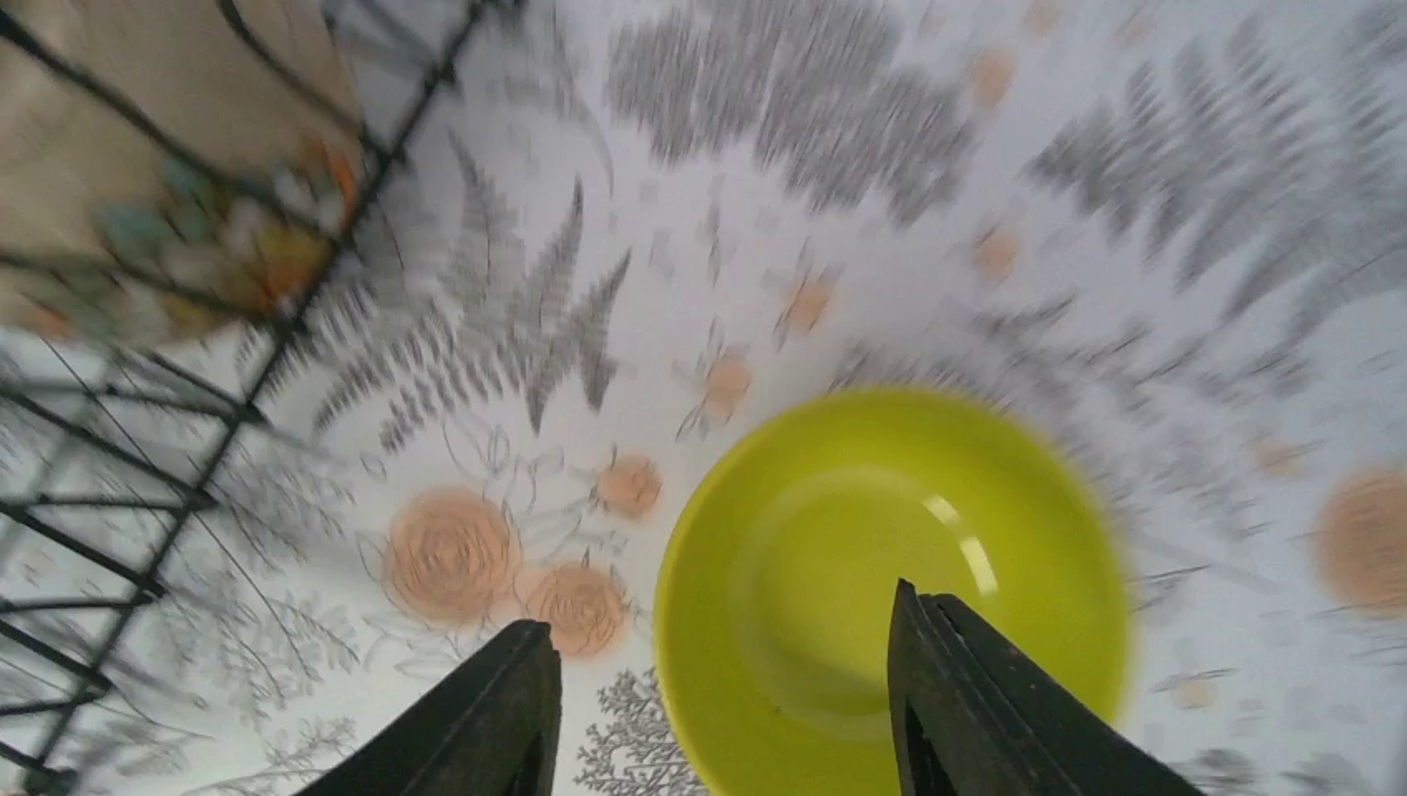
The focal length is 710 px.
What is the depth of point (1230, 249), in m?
0.227
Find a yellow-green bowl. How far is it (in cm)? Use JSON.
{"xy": [886, 488], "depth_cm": 20.7}
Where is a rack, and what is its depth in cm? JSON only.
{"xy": [75, 402], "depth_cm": 21.3}
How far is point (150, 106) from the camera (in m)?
0.141
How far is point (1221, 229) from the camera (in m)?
0.227
